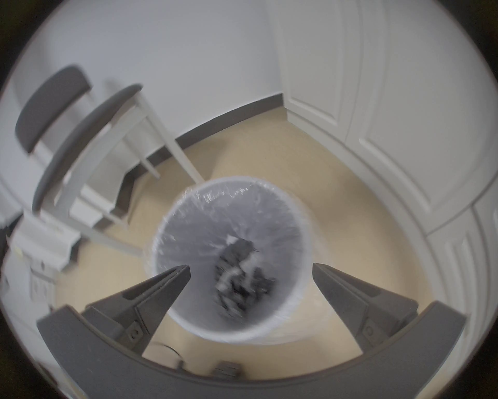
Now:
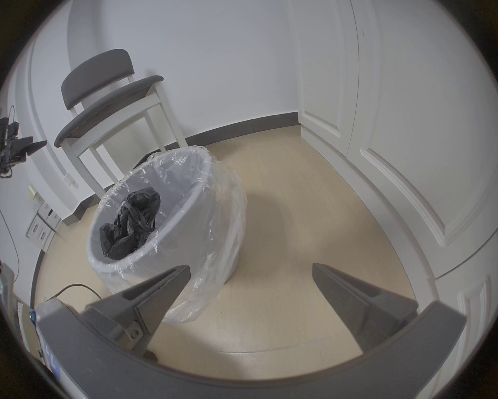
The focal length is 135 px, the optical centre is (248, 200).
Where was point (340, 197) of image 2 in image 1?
[342, 178]
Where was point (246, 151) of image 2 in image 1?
[239, 145]
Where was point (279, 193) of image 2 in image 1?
[292, 185]
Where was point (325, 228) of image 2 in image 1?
[340, 209]
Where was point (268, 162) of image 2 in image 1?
[268, 155]
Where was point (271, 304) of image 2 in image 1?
hidden
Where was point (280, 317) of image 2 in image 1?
hidden
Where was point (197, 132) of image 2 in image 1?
[177, 135]
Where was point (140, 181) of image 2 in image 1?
[180, 223]
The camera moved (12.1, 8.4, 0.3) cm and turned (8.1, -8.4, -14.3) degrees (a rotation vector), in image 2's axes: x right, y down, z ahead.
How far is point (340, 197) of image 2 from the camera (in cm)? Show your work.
Same point in image 1: (342, 178)
Lens distortion: too large to triangulate
Estimated depth ≈ 37.4 cm
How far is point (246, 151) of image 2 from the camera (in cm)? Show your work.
Same point in image 1: (239, 145)
Lens distortion: small
Corrected for the turn = (239, 145) rotated by (-8.1, 8.4, 14.3) degrees = (270, 168)
Parallax in x = 270 - 246 = 24 px
Pixels from centre = 270 - 248 = 22 px
Depth = (focal length * move right - pixels from centre * move ahead) / parallax = (135 * 12.1 - 22 * 0.3) / 24 = (1633.5 - 6.6) / 24 = 1626.9 / 24 = 67.8 cm
